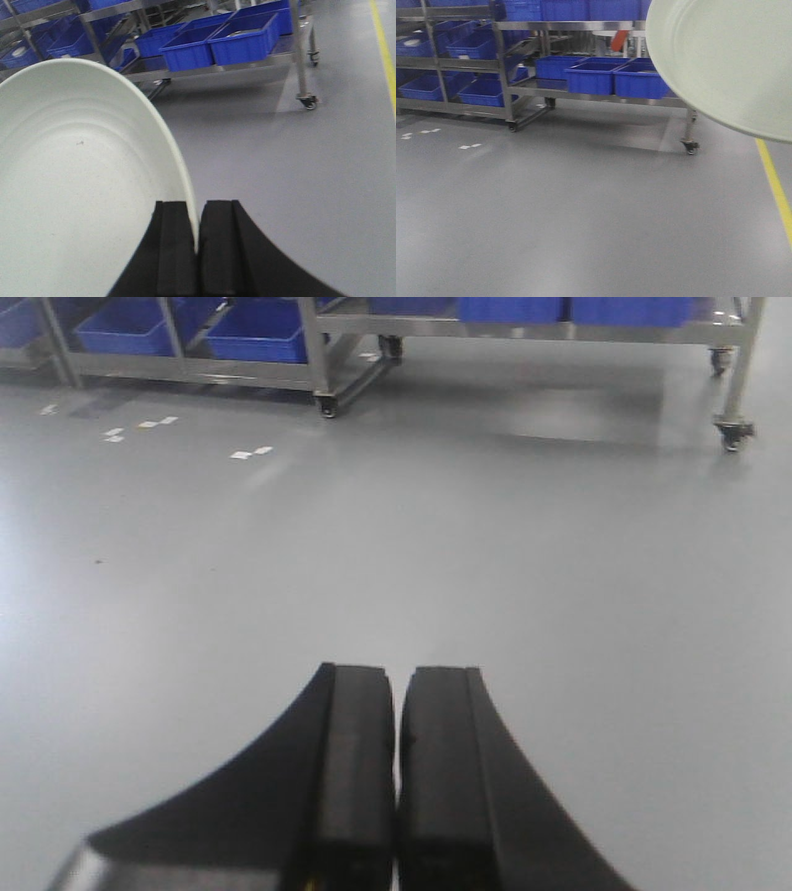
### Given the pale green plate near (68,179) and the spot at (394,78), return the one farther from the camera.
the spot at (394,78)

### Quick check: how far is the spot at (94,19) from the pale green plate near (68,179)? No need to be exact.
7 feet

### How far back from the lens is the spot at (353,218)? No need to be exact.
4 feet

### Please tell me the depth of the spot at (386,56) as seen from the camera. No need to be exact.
7 feet

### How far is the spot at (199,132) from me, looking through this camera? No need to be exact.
7 feet

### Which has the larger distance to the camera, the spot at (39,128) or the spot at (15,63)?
the spot at (15,63)

